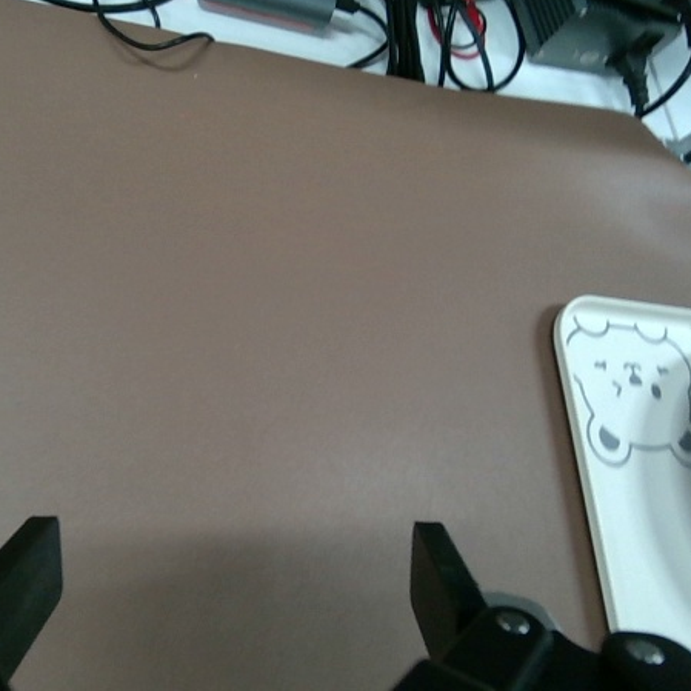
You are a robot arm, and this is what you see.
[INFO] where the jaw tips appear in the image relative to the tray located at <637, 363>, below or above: below
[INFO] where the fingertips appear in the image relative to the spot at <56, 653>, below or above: above
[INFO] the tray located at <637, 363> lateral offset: 0.262 meters to the right
